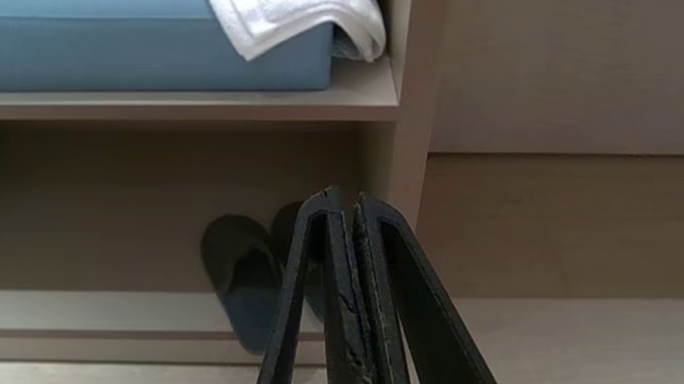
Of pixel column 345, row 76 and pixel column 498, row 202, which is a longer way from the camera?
Pixel column 498, row 202
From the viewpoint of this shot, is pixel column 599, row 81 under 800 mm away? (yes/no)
No
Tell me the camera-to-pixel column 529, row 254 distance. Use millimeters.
Roughly 1137 mm
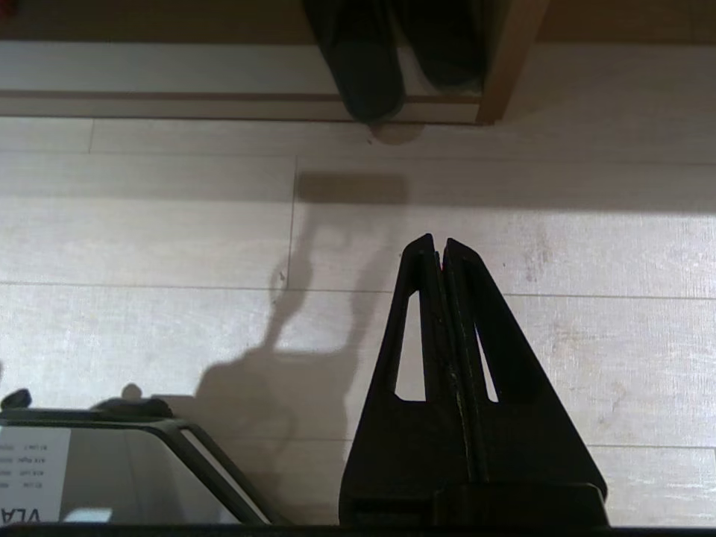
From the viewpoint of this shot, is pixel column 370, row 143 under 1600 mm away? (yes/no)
Yes
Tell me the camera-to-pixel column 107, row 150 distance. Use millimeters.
Roughly 740 mm
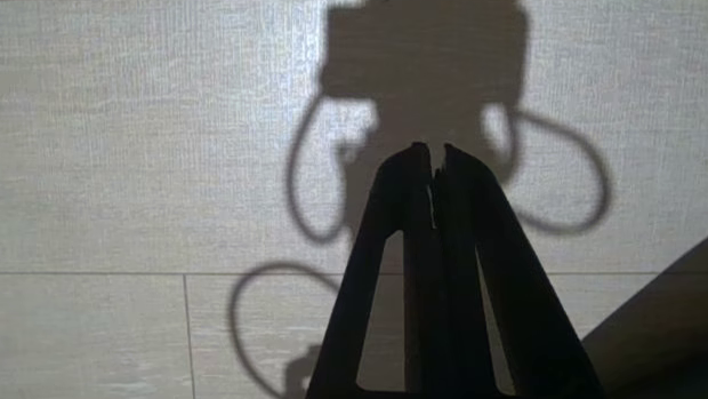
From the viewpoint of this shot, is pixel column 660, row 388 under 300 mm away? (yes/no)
No
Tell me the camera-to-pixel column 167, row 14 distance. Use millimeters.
Roughly 505 mm
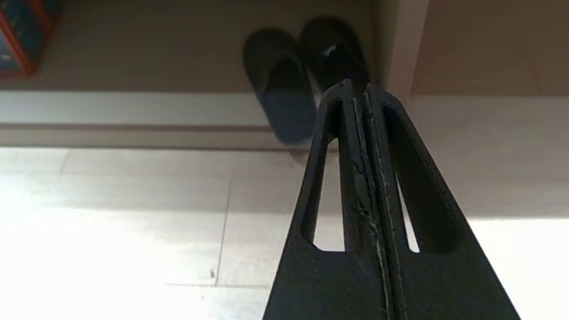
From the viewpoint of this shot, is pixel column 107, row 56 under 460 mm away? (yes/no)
No
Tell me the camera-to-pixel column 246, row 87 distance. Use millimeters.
Roughly 905 mm
